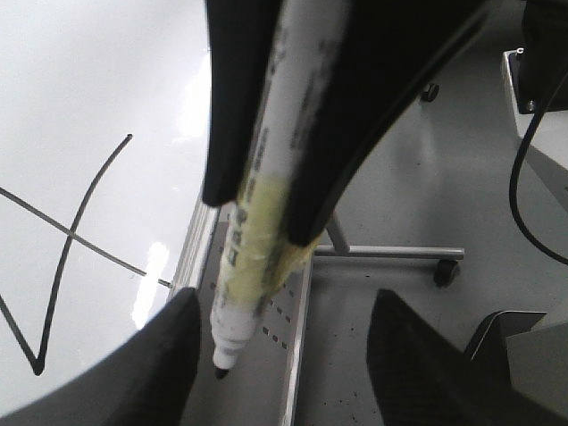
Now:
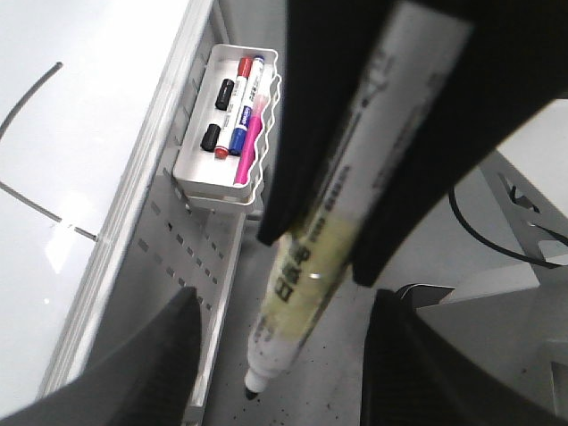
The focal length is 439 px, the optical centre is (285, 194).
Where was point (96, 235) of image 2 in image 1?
[170, 282]
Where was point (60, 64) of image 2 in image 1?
[130, 136]
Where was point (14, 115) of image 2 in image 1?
[96, 184]
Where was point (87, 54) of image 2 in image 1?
[153, 123]
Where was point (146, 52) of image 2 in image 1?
[202, 114]
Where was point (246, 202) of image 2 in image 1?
hidden
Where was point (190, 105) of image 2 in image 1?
hidden
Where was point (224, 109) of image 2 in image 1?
hidden
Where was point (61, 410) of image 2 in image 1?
on the gripper
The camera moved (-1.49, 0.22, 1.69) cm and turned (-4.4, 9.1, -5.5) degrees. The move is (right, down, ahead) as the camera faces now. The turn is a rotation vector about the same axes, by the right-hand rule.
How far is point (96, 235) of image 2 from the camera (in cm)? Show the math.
In image 1: (170, 282)
Lens distortion: small
Without the rotation = (170, 282) rotated by (4.4, -9.1, 5.5) degrees = (87, 236)
Parallax in x = 87 − 96 = -9 px, too small to triangulate
Depth ≈ 28.4 cm
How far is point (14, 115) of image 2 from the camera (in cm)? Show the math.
In image 1: (96, 184)
Lens distortion: small
Without the rotation = (96, 184) rotated by (4.4, -9.1, 5.5) degrees = (9, 124)
Parallax in y = 124 − 115 = 9 px, too small to triangulate
Depth ≈ 27.3 cm
